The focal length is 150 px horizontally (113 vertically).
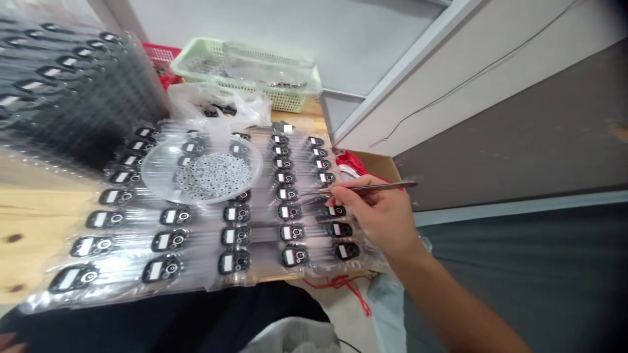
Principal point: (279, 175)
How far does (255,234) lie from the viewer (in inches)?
8.54

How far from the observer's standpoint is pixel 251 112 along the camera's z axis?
345mm

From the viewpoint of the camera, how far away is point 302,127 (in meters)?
0.431

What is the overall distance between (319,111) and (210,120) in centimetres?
37.3

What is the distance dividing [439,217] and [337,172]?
2.555 ft

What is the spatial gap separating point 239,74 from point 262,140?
0.215 metres

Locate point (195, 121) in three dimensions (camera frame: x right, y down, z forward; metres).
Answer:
(-0.172, -0.146, 0.316)

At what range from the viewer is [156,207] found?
0.190 meters

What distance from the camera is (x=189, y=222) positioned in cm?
19.1

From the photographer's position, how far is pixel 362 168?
31.27 inches

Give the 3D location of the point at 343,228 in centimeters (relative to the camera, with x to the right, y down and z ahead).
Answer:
(9.0, 10.1, 22.1)

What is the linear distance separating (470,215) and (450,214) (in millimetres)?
60

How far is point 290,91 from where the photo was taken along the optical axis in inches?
15.17

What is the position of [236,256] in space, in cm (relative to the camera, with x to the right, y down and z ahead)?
(-5.1, 12.7, 18.2)

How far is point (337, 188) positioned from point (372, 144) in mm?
920

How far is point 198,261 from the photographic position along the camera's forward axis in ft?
0.561

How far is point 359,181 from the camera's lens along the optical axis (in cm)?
17.2
